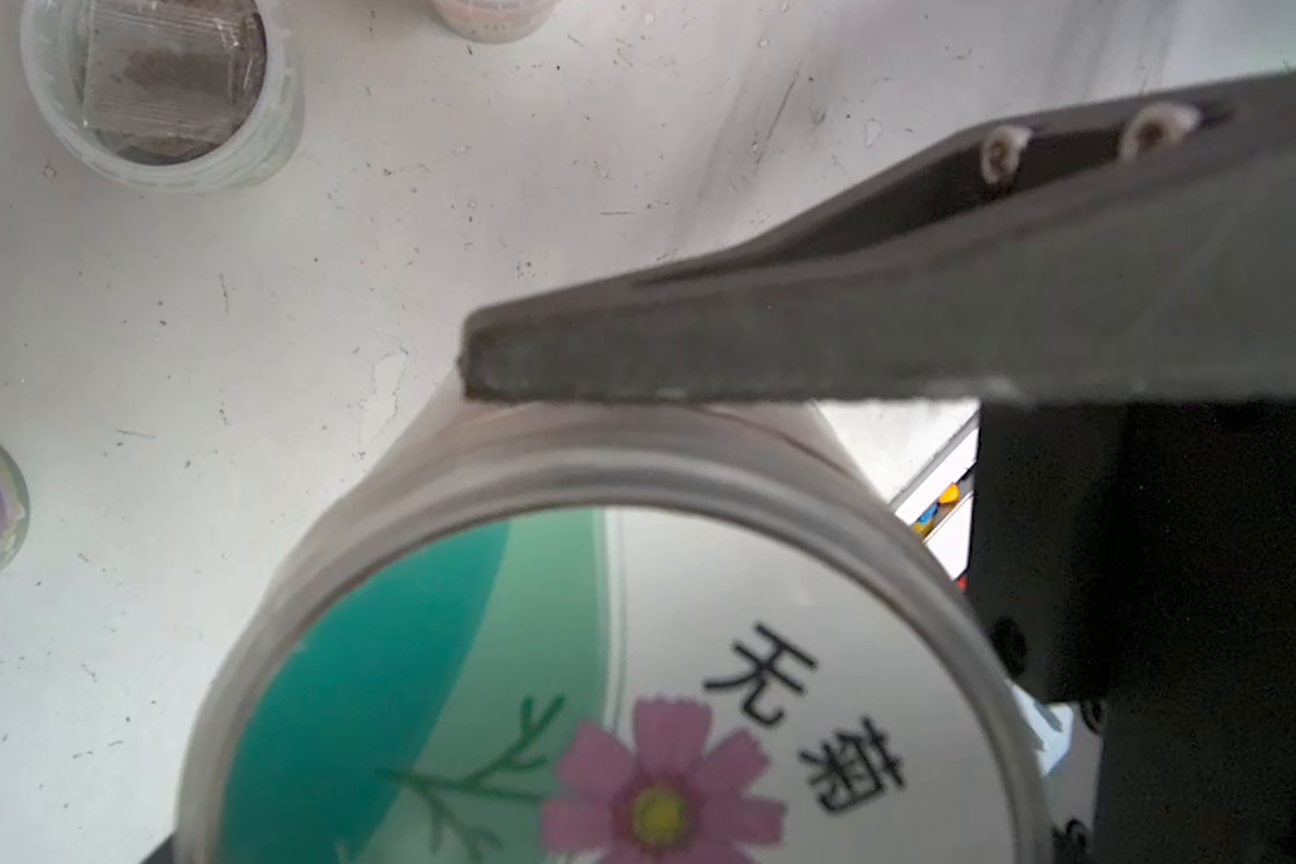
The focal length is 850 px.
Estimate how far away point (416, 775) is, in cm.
7.6
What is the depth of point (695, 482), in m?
0.071
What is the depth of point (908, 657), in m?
0.073
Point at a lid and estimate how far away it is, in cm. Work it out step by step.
Pixel: (609, 860)
Edges: (182, 826), (1043, 826)
Size in pixels = 1043 - 182 = 861 px
Actual size ≈ 7.9 cm
Depth = focal length · actual size / size in pixels = 850 · 7.9 / 861 = 7.8 cm
